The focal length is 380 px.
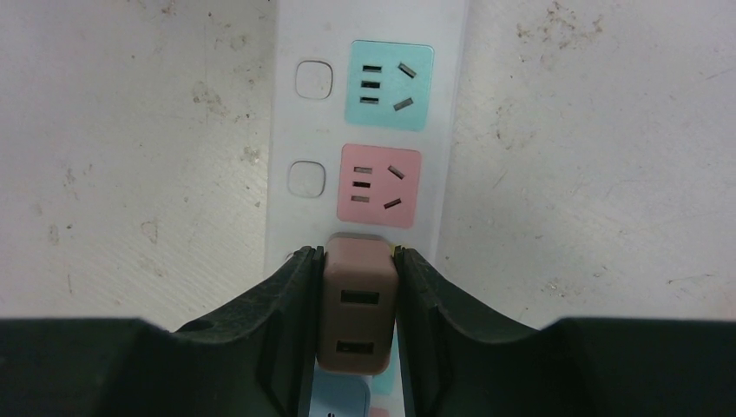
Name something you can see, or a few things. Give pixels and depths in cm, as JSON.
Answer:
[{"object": "white socket strip", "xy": [287, 130], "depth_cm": 16.2}, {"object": "brown two-port USB plug", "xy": [358, 304], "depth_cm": 12.3}]

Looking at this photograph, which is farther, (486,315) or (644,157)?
(644,157)

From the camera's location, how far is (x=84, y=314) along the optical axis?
22.3 centimetres

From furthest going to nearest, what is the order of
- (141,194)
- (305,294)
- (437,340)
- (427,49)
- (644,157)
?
(141,194), (644,157), (427,49), (305,294), (437,340)

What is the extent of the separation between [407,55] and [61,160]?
196 mm

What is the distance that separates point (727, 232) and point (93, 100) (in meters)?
0.331

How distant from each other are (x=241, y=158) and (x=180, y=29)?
7.0cm

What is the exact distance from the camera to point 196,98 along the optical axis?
0.193 m

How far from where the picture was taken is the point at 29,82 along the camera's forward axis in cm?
19.9

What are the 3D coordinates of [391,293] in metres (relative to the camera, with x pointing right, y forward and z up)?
(0.008, 0.123, -0.028)

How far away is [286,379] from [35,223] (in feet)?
0.709

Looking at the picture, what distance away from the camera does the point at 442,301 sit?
8.8 cm

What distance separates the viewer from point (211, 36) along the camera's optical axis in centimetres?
18.7

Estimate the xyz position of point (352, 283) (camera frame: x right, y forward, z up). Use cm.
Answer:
(-0.4, 12.2, -2.4)

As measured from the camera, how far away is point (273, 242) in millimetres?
174

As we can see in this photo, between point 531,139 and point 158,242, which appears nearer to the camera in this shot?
point 531,139

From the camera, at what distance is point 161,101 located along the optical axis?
19.5 centimetres

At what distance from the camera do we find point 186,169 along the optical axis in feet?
0.658
